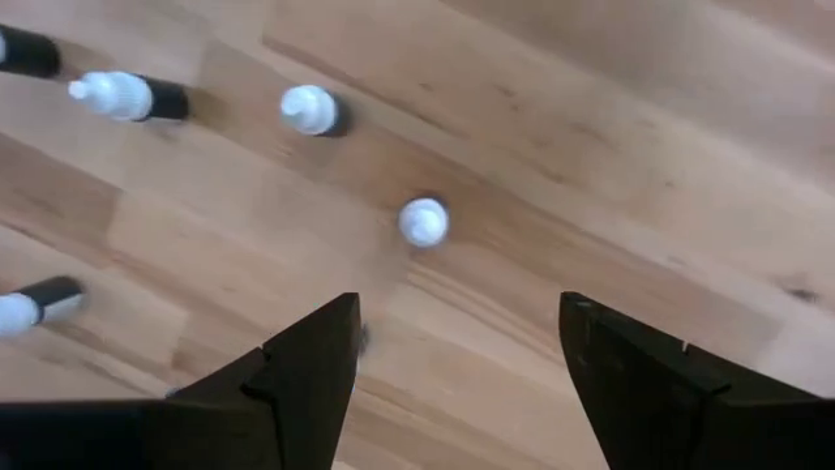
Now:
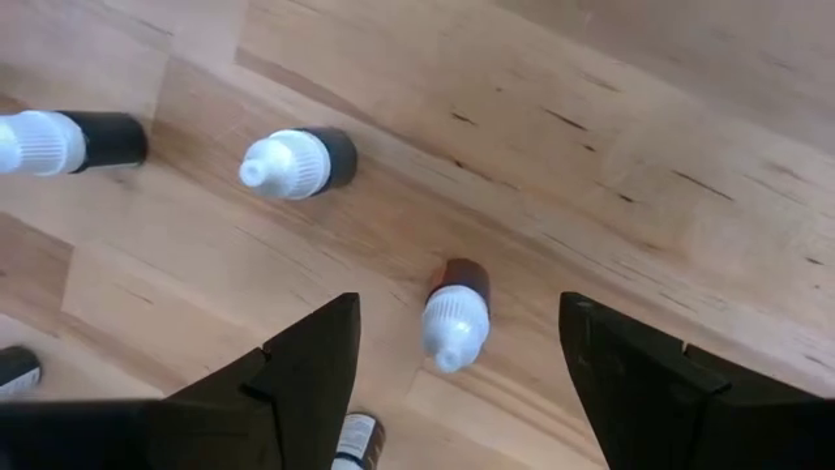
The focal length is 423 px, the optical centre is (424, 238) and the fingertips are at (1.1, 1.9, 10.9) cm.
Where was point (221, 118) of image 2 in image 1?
[248, 86]
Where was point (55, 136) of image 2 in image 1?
[137, 89]
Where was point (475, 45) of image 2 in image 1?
[437, 34]
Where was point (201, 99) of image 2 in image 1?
[233, 72]
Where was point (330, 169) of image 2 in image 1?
[336, 115]
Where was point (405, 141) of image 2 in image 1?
[385, 103]
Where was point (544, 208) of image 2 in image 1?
[486, 151]
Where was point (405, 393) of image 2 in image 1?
[387, 301]
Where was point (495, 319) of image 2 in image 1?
[454, 238]
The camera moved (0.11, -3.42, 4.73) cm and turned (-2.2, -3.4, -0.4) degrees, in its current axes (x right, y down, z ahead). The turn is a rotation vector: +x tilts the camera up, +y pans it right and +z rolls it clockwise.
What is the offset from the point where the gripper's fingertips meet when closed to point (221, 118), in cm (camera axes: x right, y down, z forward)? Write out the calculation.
Same point in image 1: (248, 86)
Lens distortion: small
Without the rotation = (248, 86) rotated by (2.2, 3.4, 0.4) degrees = (276, 70)
Disparity in x = 276 − 221 = 55 px
Pixels from centre = 276 − 424 = -148 px
Depth = (focal length × move right − pixels from centre × move ahead) ÷ disparity = (423 × 0.11 − (-148) × 4.73) ÷ 55 = (46.53 − (-700.04)) ÷ 55 = 746.57 ÷ 55 = 13.6 cm
Right of the camera = (x − centre x) × depth ÷ focal length = (221 − 424) × 13.6 ÷ 423 = -6.5 cm
Down from the camera = (y − centre y) × depth ÷ focal length = (118 − 238) × 13.6 ÷ 423 = -3.9 cm
From the fingertips = (right, down, depth) − fingertips = (-6.5, -3.9, 13.6) − (1.1, 1.9, 10.9) = (-7.6, -5.8, 2.7) cm
Between the fingers? no
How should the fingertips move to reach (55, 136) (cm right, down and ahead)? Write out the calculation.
Same point in image 1: (137, 89)
Lens distortion: small
Without the rotation = (137, 89) rotated by (2.2, 3.4, 0.4) degrees = (170, 75)
Disparity in x = 170 − 55 = 115 px
Pixels from centre = 170 − 424 = -254 px
Depth = (focal length × move right − pixels from centre × move ahead) ÷ disparity = (423 × 0.11 − (-254) × 4.73) ÷ 115 = (46.53 − (-1201.42)) ÷ 115 = 1247.95 ÷ 115 = 10.9 cm
Right of the camera = (x − centre x) × depth ÷ focal length = (55 − 424) × 10.9 ÷ 423 = -9.5 cm
Down from the camera = (y − centre y) × depth ÷ focal length = (136 − 238) × 10.9 ÷ 423 = -2.6 cm
From the fingertips = (right, down, depth) − fingertips = (-9.5, -2.6, 10.9) − (1.1, 1.9, 10.9) = (-10.6, -4.5, 0.0) cm
Between the fingers? no
